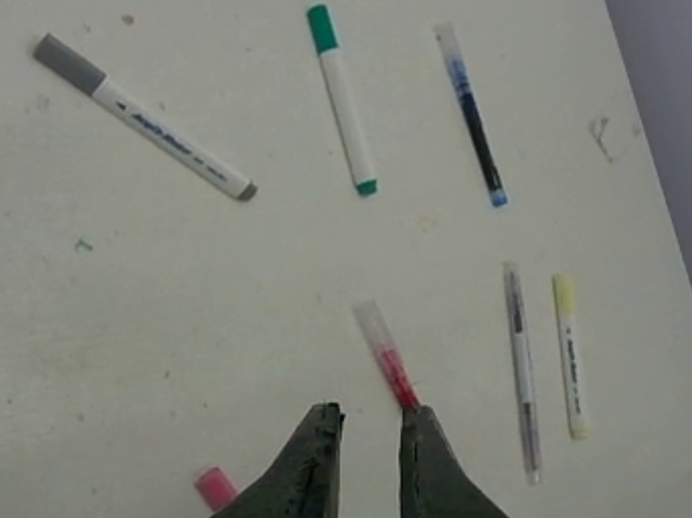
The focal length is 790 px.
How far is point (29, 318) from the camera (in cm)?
32.9
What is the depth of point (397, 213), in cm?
50.4
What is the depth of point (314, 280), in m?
0.443
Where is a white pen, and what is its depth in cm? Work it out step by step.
Pixel: (55, 55)
Endpoints: (38, 42), (249, 196)
Size in pixels = sqrt((249 - 38)^2 + (196 - 42)^2) = 261 px
Real size: about 12.0 cm
Depth = focal length * real size / size in pixels = 790 * 12.0 / 261 = 36.3 cm
